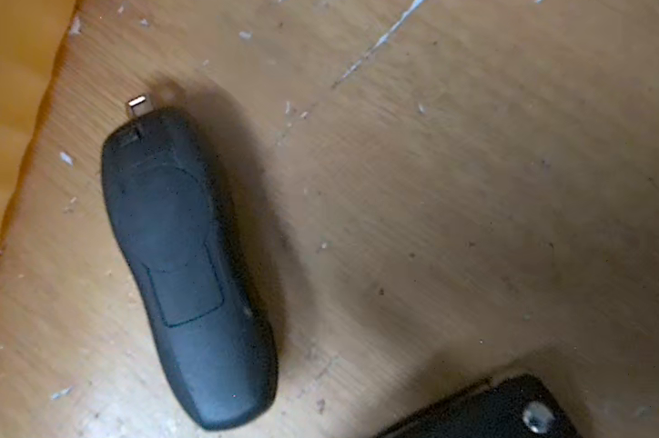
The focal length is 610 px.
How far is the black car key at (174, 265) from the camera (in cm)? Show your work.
True span ~ 2.7 cm
Opposite edges: (135, 279), (236, 245)
Span in the image = sqrt((236 - 135)**2 + (279 - 245)**2) = 107 px
Depth = focal length * true span / span in the image = 610 * 2.7 / 107 = 15.4 cm
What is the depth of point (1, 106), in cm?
16.1
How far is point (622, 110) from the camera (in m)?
0.154
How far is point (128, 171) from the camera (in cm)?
15.9
